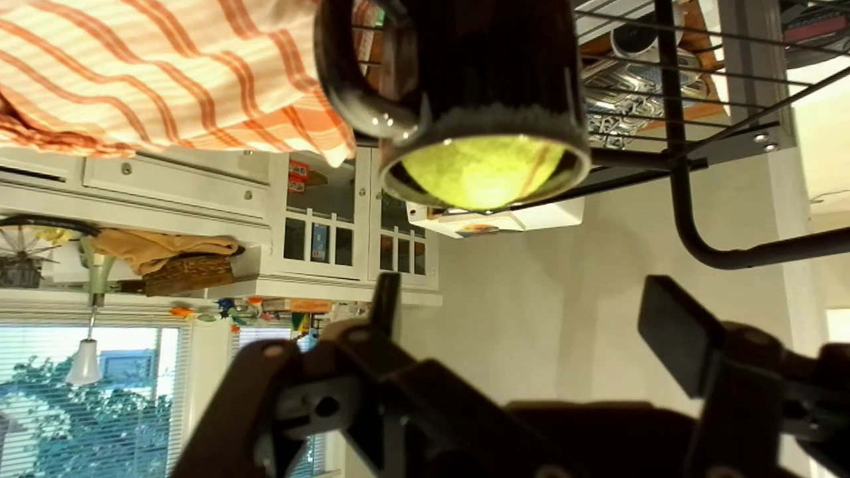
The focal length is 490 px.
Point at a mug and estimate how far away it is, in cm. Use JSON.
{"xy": [482, 60], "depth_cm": 14.5}
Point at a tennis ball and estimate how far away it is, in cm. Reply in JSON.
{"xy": [479, 171], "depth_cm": 16.3}
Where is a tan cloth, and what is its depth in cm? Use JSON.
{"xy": [143, 247], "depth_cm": 180.6}
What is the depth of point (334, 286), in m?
2.317
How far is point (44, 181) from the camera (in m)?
1.467
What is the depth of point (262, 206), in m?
2.056
